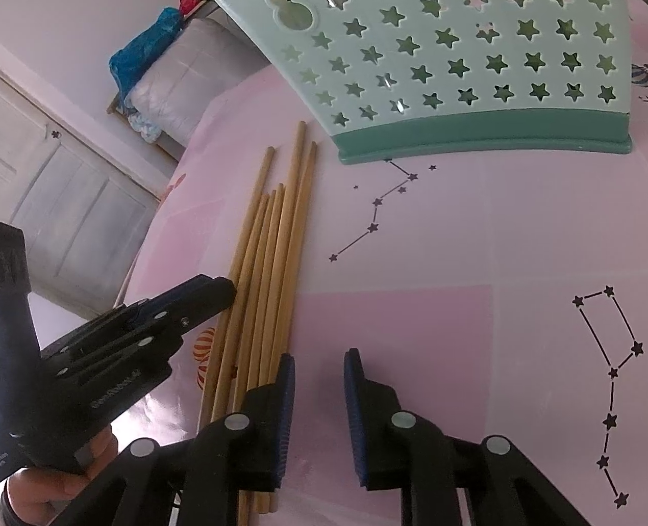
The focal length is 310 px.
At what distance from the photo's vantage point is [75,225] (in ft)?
4.254

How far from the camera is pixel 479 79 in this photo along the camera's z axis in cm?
11.4

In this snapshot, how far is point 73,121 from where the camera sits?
1.121 m

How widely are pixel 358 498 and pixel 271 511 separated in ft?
0.144

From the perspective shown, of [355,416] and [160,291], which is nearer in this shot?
[355,416]

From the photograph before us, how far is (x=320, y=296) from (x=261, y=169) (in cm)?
13.8

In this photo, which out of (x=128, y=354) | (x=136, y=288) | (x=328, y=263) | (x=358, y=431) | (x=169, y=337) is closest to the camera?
(x=358, y=431)

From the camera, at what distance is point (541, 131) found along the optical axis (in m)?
0.120

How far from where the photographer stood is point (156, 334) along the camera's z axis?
0.128 meters

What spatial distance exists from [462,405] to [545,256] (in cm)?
6.8

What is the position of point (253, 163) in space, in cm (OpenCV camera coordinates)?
(-6.3, -9.0, 26.9)

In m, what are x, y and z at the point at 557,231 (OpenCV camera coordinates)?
(0.098, -0.015, 0.105)

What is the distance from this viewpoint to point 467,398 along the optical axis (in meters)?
0.096

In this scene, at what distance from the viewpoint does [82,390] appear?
0.085 metres

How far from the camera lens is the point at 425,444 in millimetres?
65

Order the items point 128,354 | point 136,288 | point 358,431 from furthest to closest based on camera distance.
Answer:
point 136,288 → point 128,354 → point 358,431

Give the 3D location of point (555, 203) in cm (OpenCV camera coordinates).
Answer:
(10.3, -2.9, 11.1)

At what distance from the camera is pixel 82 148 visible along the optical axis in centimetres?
127.4

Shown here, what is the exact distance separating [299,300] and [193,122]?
3.406 feet

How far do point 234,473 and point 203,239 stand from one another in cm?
21.3

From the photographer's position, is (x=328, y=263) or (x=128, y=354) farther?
(x=328, y=263)

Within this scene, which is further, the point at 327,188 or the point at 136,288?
the point at 136,288

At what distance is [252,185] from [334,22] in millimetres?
157
